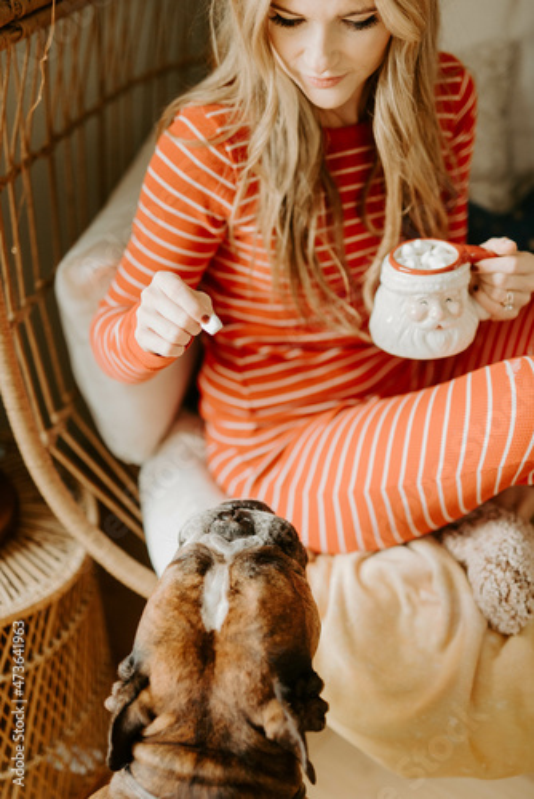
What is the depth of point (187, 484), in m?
1.158
